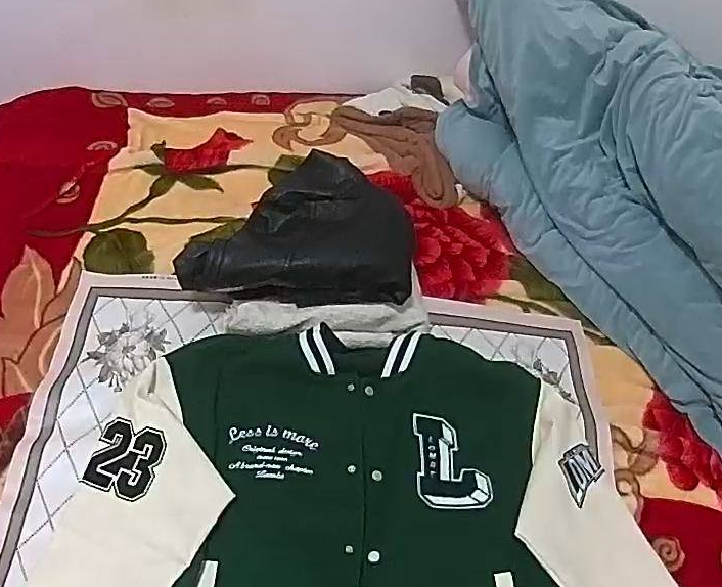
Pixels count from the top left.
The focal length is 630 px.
Query: Estimate how far from the lens the surface at [31, 92] is. Measure in m. Round it. Reply in plain English.
Result: The depth of the surface at [31, 92] is 2.0 m.
Query: At what distance from the camera does the surface at [380, 1] appear, in m? Round it. Reply in plain English.
Result: The camera is separated from the surface at [380, 1] by 1.9 m.
Query: Which sits further from the lens, the surface at [603, 437] or the surface at [606, 134]? Reply in plain English.
Result: Of the surface at [606, 134] and the surface at [603, 437], the more distant from the viewpoint is the surface at [606, 134].
Query: What is the depth value of the surface at [25, 272], in m? Round it. Reply in plain English.
Result: From where the picture was taken, the surface at [25, 272] is about 1.4 m away.
Query: Can you tell me whether the surface at [540, 137] or the surface at [515, 394] is closer to the camera? Reply in plain English.
Result: Between the surface at [540, 137] and the surface at [515, 394], the one that comes first in depth is the surface at [515, 394].
Query: How much is the distance from the surface at [540, 137] to the surface at [603, 437], in m? Round it. Reply in plain English.
Result: The vector from the surface at [540, 137] to the surface at [603, 437] has a length of 0.8 m.
Query: Roughly how far is the surface at [31, 92] from the surface at [25, 272] in the actual scene, in m? Round it. Reply in plain English.
Result: As the crow flies, the surface at [31, 92] to the surface at [25, 272] is 1.0 m.
